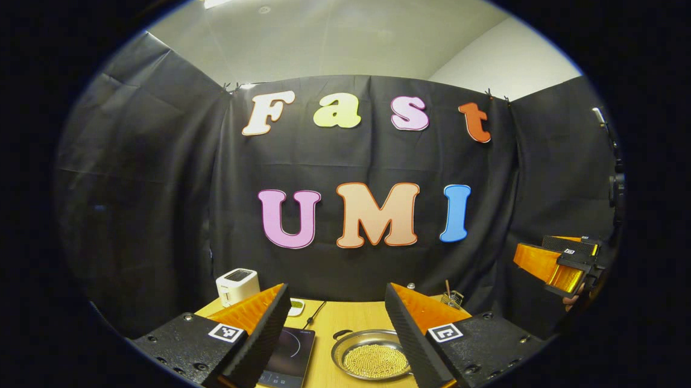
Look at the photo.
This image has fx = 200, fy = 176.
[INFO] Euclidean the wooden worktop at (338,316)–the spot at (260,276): 431 millimeters
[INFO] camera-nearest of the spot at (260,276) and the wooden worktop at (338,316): the wooden worktop at (338,316)
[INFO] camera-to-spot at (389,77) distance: 841 millimeters
